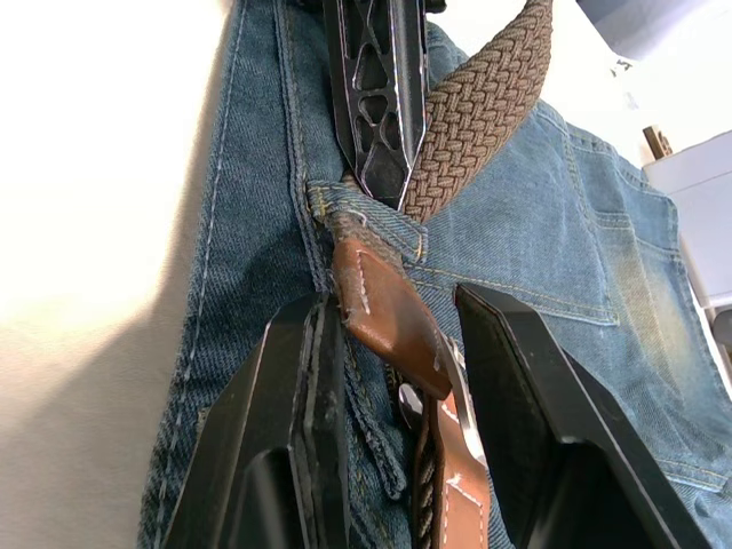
Seen from the camera, of the surface at <116, 395> and the surface at <647, 261> the further one is the surface at <647, 261>.
From the lens, the surface at <68, 231> is about 9.2 centimeters away.
Of the surface at <349, 162> and the surface at <68, 205>, nearest the camera position is the surface at <68, 205>.
Relative to the camera, the surface at <359, 209> sits at a depth of 13.1 centimeters.
The real-world distance between the surface at <349, 162> and the surface at <647, 261> is approximately 37.3 centimeters.
The direct distance between the surface at <283, 151> and the surface at <359, 209> works out to 2.8 centimeters.
The surface at <283, 151> is at a depth of 12.9 centimeters.
